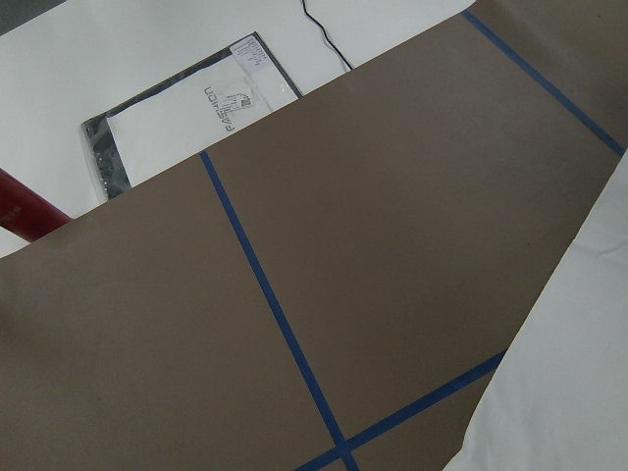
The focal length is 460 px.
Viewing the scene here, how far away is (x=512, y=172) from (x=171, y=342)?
41.4cm

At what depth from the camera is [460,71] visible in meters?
0.573

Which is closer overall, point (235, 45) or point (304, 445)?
point (304, 445)

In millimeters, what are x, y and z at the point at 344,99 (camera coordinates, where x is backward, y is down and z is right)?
(-592, -180, 39)

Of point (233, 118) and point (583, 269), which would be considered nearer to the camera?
point (583, 269)

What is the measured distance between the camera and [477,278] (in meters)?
0.456

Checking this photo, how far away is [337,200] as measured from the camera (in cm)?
52.8

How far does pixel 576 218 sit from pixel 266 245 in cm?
32.7

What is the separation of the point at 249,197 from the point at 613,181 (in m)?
0.397

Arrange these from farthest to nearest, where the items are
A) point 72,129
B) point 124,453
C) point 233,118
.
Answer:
point 72,129
point 233,118
point 124,453

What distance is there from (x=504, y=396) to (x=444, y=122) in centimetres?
31.4

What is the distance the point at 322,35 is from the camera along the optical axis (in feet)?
2.635

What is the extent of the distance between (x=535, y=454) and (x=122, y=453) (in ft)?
1.255

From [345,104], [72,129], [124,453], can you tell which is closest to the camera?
[124,453]

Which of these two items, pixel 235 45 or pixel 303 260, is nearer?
pixel 303 260

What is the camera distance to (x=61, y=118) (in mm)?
848

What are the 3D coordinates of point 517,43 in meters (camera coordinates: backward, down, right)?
(-0.575, -0.246, 0.256)

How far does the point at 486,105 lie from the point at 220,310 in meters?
0.390

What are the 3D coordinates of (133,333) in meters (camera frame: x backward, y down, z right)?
(-0.505, 0.105, -0.200)

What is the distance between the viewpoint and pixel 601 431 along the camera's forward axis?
37.9cm

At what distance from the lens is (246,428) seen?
0.438m

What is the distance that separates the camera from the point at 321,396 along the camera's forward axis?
436 millimetres

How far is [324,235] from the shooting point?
20.14 inches
